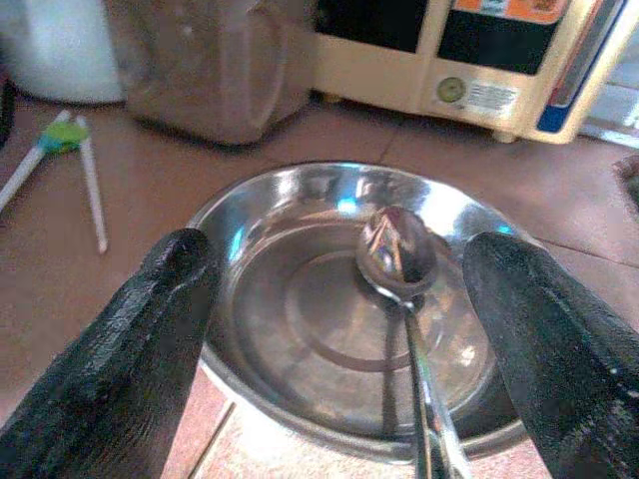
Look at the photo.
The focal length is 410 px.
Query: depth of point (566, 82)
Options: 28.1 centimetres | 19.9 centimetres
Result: 28.1 centimetres
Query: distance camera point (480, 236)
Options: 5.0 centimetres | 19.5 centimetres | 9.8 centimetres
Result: 9.8 centimetres
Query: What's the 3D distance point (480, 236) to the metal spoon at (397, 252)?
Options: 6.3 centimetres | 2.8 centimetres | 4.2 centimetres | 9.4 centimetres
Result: 9.4 centimetres
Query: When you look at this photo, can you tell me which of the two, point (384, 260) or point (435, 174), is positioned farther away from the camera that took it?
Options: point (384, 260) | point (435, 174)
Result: point (435, 174)
